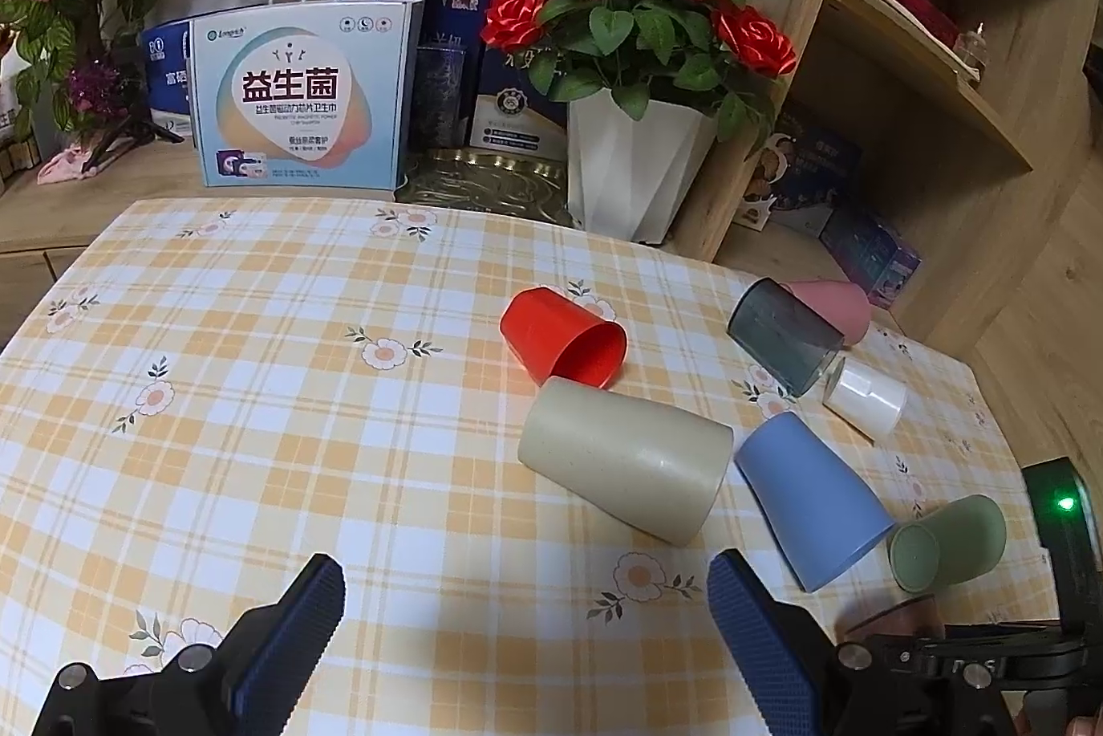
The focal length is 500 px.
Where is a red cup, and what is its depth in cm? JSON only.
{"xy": [565, 347], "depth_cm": 28.5}
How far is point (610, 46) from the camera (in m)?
0.278
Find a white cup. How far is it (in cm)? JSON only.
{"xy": [867, 395], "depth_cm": 35.0}
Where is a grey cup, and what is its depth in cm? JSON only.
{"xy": [786, 335], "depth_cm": 37.4}
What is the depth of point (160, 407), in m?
0.262
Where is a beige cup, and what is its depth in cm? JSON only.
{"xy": [626, 460], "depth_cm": 24.1}
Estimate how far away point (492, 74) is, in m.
0.572
